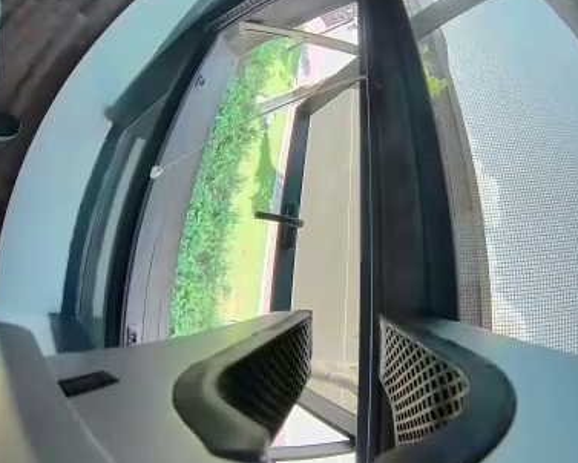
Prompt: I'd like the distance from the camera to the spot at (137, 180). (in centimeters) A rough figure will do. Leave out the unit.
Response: 36

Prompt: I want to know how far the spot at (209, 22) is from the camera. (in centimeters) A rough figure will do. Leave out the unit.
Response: 43

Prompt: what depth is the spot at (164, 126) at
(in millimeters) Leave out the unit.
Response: 383

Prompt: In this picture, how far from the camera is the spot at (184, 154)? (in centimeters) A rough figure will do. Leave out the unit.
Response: 41

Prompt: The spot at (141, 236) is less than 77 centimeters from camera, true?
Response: Yes

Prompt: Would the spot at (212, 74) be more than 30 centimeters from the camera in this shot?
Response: Yes

